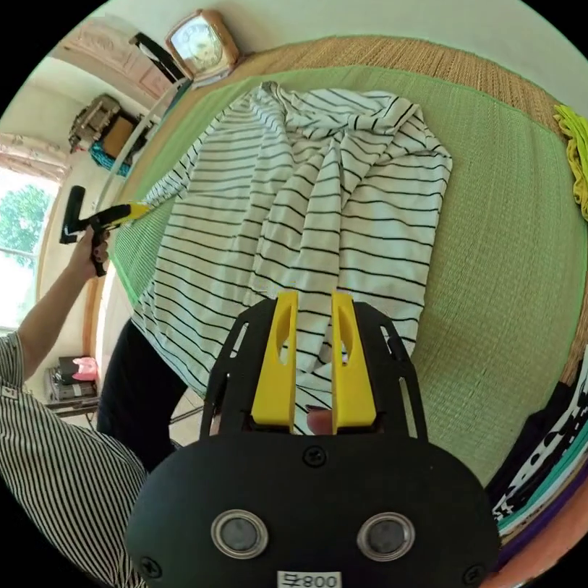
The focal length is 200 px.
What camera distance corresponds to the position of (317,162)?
0.238 m

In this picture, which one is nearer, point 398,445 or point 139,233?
point 398,445

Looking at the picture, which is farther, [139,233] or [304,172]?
[139,233]

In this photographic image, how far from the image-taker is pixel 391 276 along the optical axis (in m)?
0.192

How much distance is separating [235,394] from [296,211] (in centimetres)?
22.3

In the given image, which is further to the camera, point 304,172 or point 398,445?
point 304,172

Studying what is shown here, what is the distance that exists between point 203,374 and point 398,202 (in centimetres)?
34.1

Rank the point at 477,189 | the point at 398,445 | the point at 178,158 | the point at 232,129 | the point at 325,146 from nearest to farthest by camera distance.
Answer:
the point at 398,445, the point at 477,189, the point at 325,146, the point at 232,129, the point at 178,158

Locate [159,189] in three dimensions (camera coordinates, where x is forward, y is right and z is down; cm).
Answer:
(41.7, -34.8, -26.4)

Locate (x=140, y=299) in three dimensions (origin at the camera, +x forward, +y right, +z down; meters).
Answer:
(0.364, -0.326, 0.009)

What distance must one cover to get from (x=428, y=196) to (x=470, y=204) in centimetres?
5.5

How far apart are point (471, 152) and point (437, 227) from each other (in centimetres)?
14.0

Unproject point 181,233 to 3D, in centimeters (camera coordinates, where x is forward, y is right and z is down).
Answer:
(33.8, -21.1, -11.2)

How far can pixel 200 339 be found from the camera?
0.281 m

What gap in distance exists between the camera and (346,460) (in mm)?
41

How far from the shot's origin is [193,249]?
319 mm

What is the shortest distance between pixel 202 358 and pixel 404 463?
0.950 ft

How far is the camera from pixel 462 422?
141mm

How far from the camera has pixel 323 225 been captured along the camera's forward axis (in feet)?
0.729

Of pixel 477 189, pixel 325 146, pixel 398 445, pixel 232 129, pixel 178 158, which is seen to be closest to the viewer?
pixel 398 445

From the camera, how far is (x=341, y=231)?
22.3 centimetres

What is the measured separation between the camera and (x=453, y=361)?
0.159 metres

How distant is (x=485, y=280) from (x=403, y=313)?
103 mm
